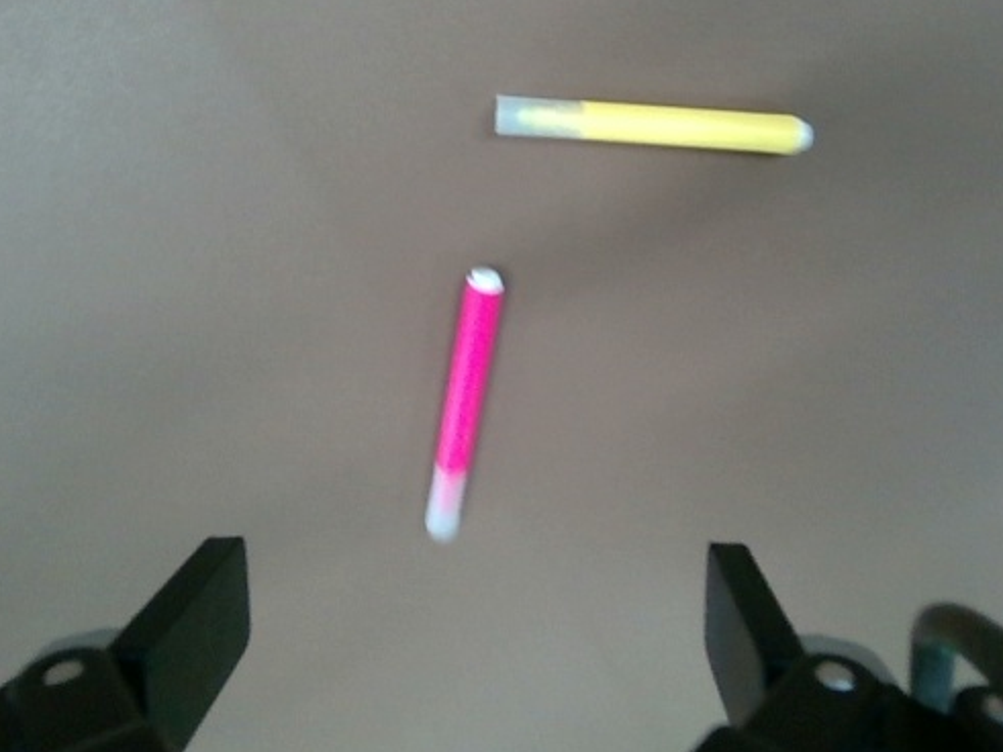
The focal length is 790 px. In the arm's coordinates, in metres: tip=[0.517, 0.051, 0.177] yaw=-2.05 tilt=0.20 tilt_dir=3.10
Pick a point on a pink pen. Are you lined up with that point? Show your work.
Pink pen: pixel (483, 291)
Where the gripper would land: (469, 284)
Error right in the picture ≈ 0.006 m
Error up in the picture ≈ -0.003 m
Picture right, in the arm's axes = (cos(yaw), sin(yaw)) = (cos(-2.05), sin(-2.05)) = (-0.461, -0.887)
Picture up, in the arm's axes = (-sin(yaw), cos(yaw)) = (0.887, -0.461)
Move = error right × picture right + error up × picture up = 0.006 × (-0.461, -0.887) + (-0.003) × (0.887, -0.461) = (-0.005, -0.004) m
New position = tip + move = (0.517, 0.051) + (-0.005, -0.004) = (0.512, 0.047) m
Length of the move = √((-0.005)² + (-0.004)²) = 0.006 m
Lined up (within 0.02 m)? 0.006 < 0.02, so yes
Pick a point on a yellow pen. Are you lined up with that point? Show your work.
Yellow pen: pixel (519, 115)
Where the gripper would land: (469, 284)
Error right in the picture ≈ 0.022 m
Error up in the picture ≈ 0.072 m
Picture right, in the arm's axes = (cos(yaw), sin(yaw)) = (cos(-2.05), sin(-2.05)) = (-0.461, -0.887)
Picture up, in the arm's axes = (-sin(yaw), cos(yaw)) = (0.887, -0.461)
Move = error right × picture right + error up × picture up = 0.022 × (-0.461, -0.887) + 0.072 × (0.887, -0.461) = (0.054, -0.053) m
New position = tip + move = (0.517, 0.051) + (0.054, -0.053) = (0.571, -0.002) m
Length of the move = √(0.054² + (-0.053)²) = 0.076 m
Lined up (within 0.02 m)? 0.076 ≥ 0.02, so no
